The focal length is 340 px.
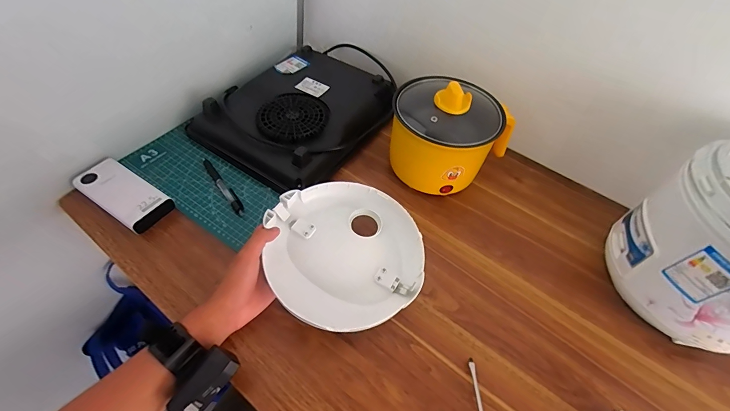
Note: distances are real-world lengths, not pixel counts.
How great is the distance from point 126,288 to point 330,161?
22.90 inches

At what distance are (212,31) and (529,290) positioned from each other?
2.149 ft

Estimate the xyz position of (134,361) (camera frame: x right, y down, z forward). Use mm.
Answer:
(-237, 161, 353)

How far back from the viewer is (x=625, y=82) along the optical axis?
0.634 m

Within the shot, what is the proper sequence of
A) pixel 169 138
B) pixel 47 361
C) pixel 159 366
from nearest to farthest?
pixel 159 366
pixel 169 138
pixel 47 361

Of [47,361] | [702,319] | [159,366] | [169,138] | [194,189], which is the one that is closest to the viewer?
[159,366]

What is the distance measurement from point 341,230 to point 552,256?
0.322 metres

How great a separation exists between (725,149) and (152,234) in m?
0.751

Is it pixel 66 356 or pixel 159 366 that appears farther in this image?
pixel 66 356

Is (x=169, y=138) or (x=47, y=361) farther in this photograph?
(x=47, y=361)

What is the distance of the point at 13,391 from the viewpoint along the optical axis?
72.8 centimetres

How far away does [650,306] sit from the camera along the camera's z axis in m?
0.436

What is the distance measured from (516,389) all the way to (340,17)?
2.449 feet

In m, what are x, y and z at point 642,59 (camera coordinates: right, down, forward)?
(0.497, -0.262, 0.615)

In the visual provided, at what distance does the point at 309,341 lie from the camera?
1.386ft

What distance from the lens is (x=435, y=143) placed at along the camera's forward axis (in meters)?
0.520

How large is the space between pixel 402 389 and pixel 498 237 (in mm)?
274

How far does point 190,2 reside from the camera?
504 mm

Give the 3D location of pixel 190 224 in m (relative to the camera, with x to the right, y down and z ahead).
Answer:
(-0.257, 0.029, 0.506)

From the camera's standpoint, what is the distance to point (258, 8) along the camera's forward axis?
0.651 meters

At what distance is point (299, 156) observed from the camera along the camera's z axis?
532 mm

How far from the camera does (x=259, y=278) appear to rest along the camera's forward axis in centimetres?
41.4
